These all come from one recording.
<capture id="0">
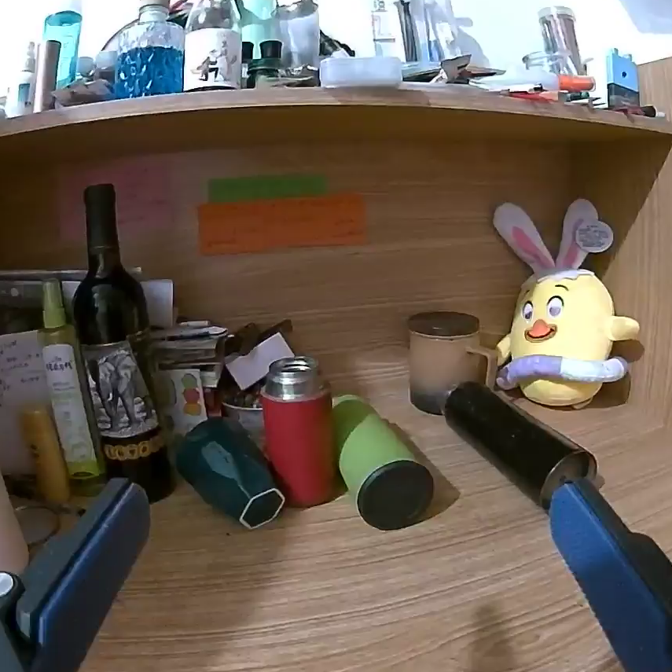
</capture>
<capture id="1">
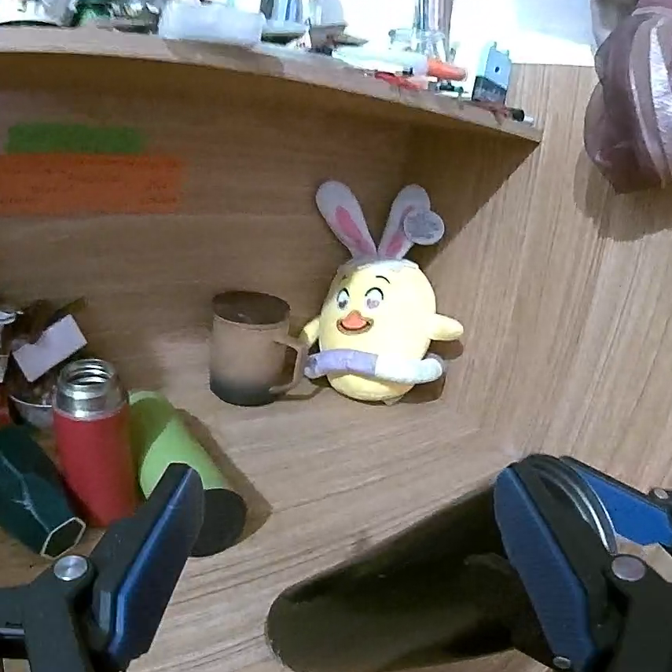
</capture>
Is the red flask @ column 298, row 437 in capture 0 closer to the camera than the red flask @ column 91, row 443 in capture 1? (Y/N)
N.
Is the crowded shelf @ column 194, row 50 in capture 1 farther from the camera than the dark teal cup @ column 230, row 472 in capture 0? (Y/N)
N.
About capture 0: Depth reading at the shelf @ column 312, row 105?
34.7 cm.
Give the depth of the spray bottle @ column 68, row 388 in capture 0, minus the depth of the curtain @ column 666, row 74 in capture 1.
13.5 cm.
